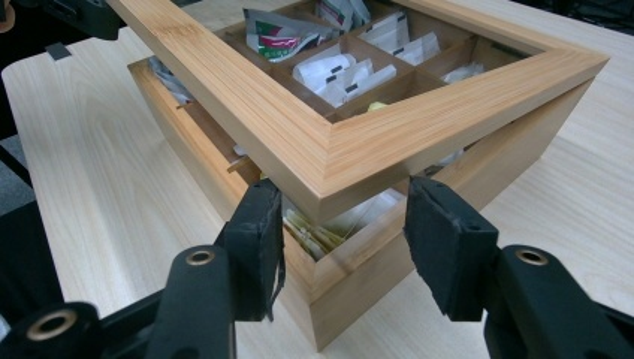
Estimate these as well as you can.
* **sensor-to-surface at (x=85, y=89) distance:** 35.9 centimetres
* **lens-to-surface at (x=482, y=210) distance:** 23.0 centimetres
* **the surface at (x=380, y=53) distance from viewpoint:** 23.4 centimetres
* **distance camera to the surface at (x=196, y=159):** 18.1 centimetres
* **the surface at (x=419, y=190) distance to camera:** 8.7 centimetres
* **camera-to-surface at (x=473, y=139) distance:** 12.8 centimetres
* **depth to the surface at (x=341, y=33):** 25.3 centimetres
